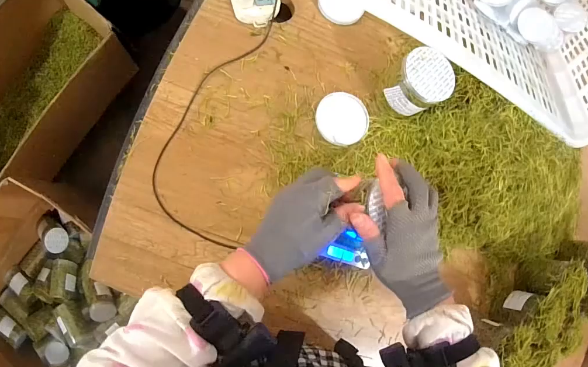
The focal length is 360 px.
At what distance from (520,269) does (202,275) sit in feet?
2.112

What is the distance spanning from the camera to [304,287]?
1.760 feet

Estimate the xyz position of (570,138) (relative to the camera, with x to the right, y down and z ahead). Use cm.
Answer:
(51.3, -8.7, 52.0)

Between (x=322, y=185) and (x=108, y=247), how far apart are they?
340mm

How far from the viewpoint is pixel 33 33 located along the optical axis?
3.456 ft

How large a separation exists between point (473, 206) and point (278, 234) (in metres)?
0.391

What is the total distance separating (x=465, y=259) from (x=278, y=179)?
37.3 centimetres

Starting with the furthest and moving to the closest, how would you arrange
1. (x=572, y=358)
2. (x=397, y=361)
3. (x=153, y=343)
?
(x=572, y=358)
(x=397, y=361)
(x=153, y=343)

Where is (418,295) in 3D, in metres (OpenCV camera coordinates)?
(0.136, 0.123, 0.363)

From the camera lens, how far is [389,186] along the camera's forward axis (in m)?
0.391

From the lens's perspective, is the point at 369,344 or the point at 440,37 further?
the point at 369,344

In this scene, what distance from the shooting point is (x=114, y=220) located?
1.591 feet

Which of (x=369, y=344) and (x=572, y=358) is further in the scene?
(x=572, y=358)

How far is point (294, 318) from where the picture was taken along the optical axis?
1.748 feet

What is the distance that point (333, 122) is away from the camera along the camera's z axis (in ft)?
1.829

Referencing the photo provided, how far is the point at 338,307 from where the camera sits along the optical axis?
0.547m

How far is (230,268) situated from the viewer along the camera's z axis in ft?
1.107

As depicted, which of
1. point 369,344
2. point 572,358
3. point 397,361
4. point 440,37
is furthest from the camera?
point 572,358

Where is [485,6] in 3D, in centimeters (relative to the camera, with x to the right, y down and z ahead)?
(39.4, -37.2, 60.5)

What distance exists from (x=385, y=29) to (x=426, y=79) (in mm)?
188

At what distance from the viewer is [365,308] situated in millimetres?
557

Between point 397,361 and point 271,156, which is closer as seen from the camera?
point 397,361

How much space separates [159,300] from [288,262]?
132mm
